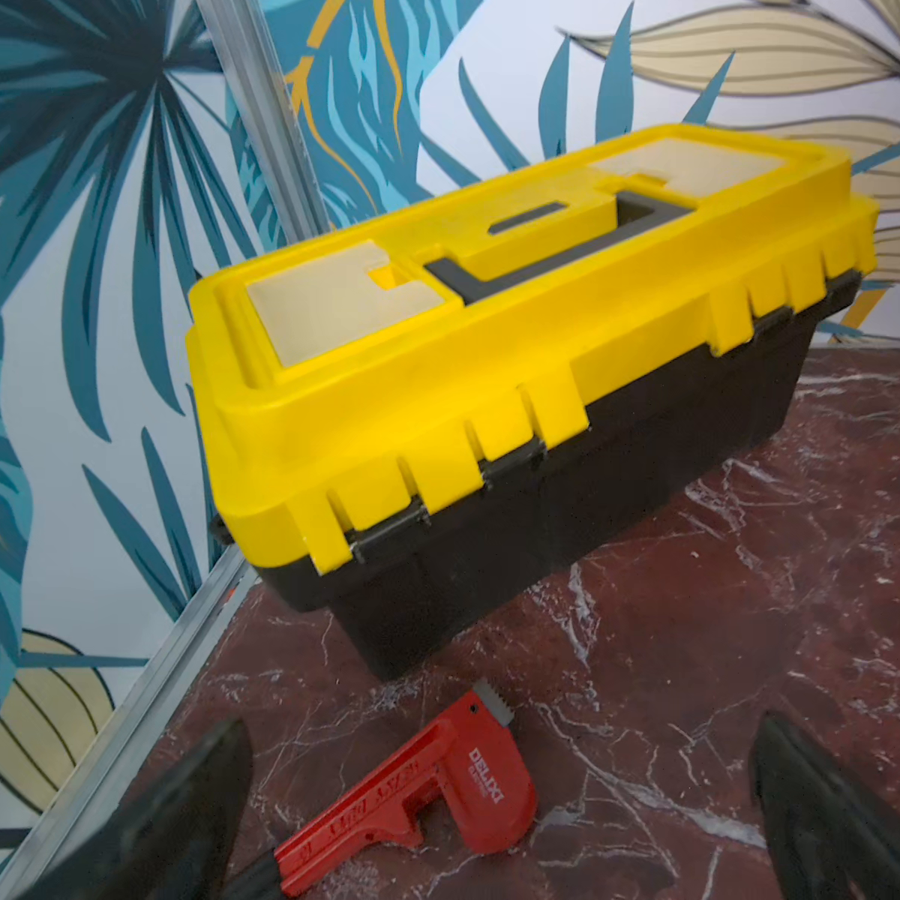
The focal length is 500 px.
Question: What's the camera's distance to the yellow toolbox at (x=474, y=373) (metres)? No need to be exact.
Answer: Roughly 0.20 metres from the viewpoint.

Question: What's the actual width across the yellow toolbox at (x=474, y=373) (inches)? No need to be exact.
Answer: Around 9 inches, I'd say.

